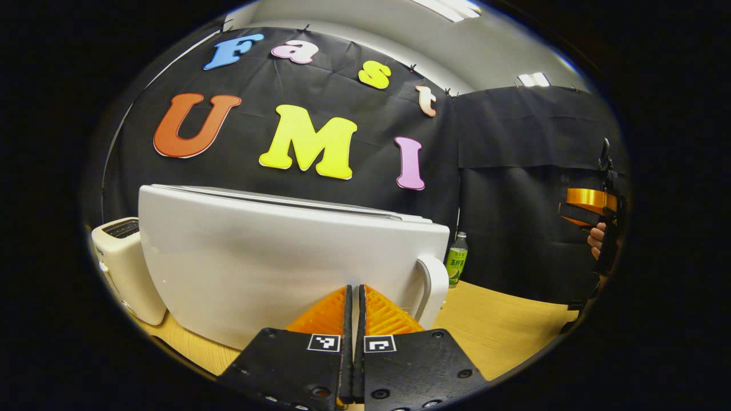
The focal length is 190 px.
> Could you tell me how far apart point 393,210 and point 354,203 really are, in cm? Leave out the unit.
17.4
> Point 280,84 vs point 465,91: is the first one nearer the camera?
Yes
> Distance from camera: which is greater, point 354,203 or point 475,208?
point 475,208
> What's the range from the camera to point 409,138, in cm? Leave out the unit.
77.4
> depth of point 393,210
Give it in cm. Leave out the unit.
72.5
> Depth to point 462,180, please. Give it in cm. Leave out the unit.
93.8
